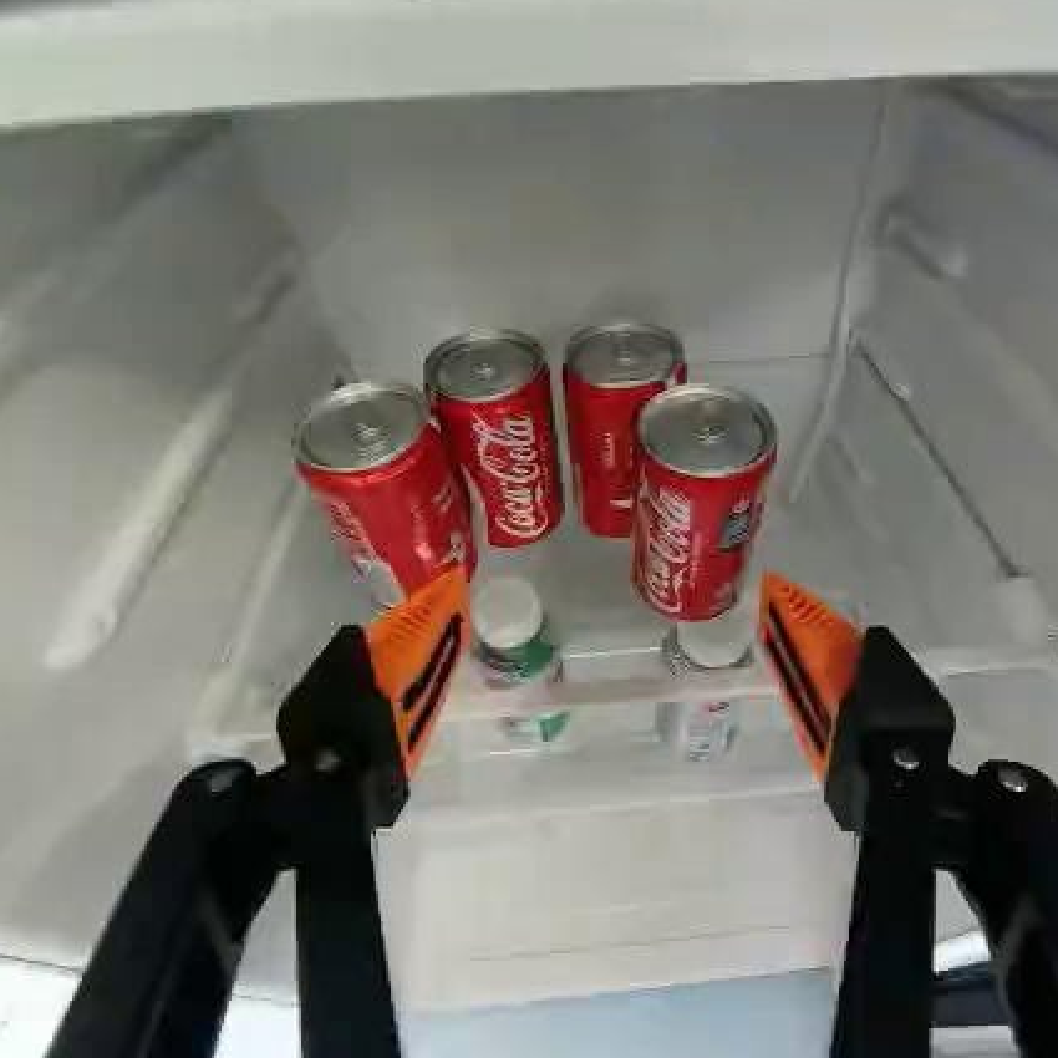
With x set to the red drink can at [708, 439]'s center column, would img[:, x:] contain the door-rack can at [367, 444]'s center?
No.
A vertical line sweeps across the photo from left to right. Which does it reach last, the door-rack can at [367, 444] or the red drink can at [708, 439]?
The red drink can.
